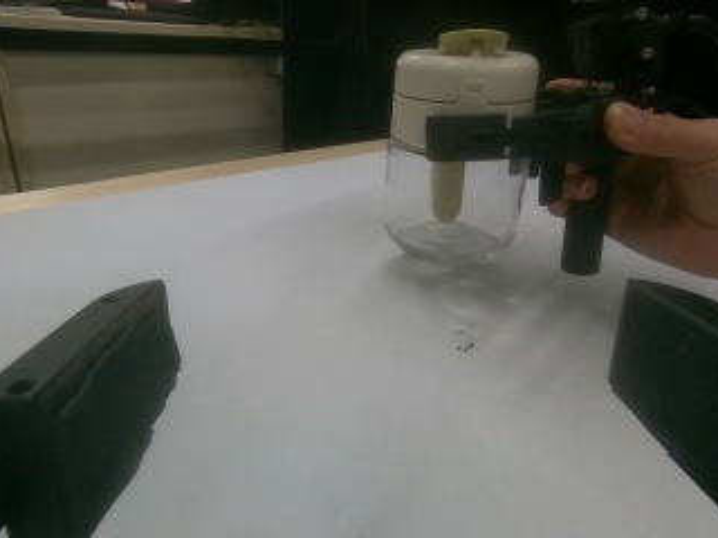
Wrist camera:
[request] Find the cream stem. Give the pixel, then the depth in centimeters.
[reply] column 445, row 193, 28 cm
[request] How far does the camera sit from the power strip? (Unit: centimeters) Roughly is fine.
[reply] The camera can't see the power strip from here.
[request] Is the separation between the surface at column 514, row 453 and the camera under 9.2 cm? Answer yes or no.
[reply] no
